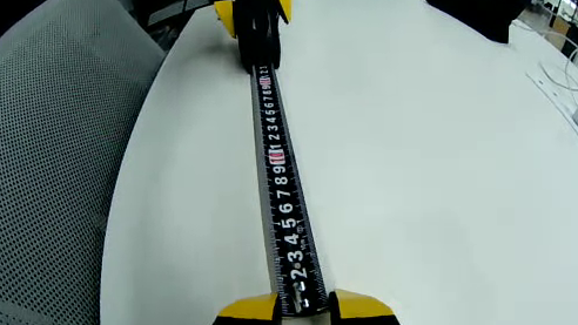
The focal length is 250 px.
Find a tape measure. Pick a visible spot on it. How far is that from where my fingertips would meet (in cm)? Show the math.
Where the fingertips would meet: at (305, 290), depth ≈ 12.5 cm
Tape measure: at (290, 245), depth ≈ 13.3 cm
Ahead = object depth - fingertip depth = 13.3 - 12.5 = 0.8 cm
Right of the fingertips ≈ -0.8 cm
Down from the fingertips ≈ -2.4 cm
Distance = √(ahead² + right² + down²) = √(0.8² + (-0.8)² + (-2.4)²) = 2.7 cm
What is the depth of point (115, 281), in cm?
13.0
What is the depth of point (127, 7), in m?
0.846
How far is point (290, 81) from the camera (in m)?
0.240
